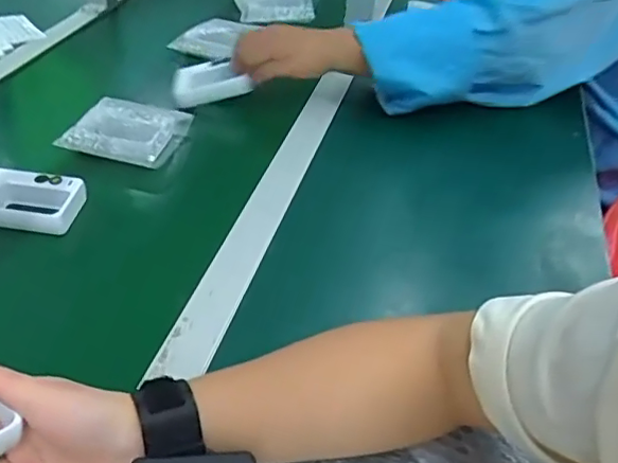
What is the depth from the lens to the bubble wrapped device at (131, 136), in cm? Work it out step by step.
Opposite edges: (53, 144), (192, 115)
Real size across the view ≈ 16.3 cm
Size in pixels = sqrt((192 - 53)^2 + (144 - 115)^2) = 142 px
Focal length ≈ 600 px
Depth = focal length * real size / size in pixels = 600 * 16.3 / 142 = 68.9 cm
